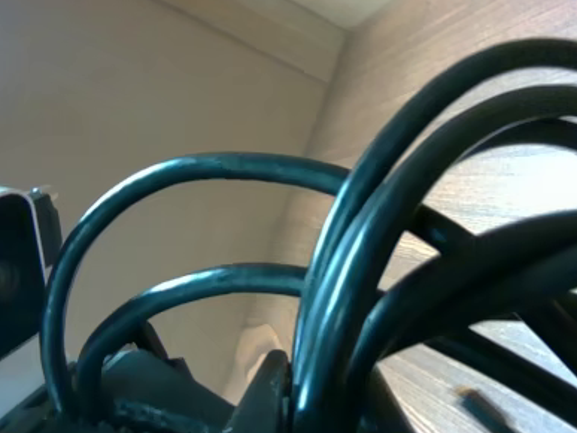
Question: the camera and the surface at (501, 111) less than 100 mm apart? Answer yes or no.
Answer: Yes

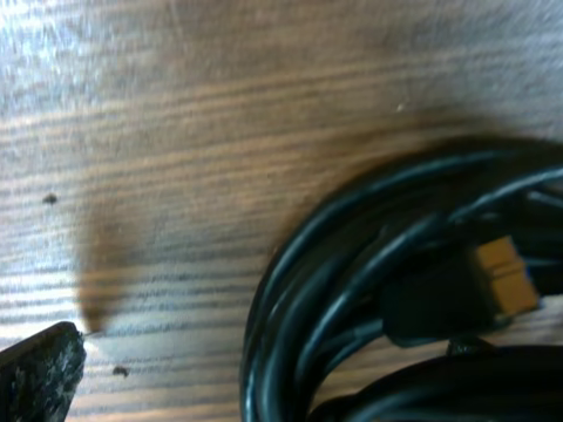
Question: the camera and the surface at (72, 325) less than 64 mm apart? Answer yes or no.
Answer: No

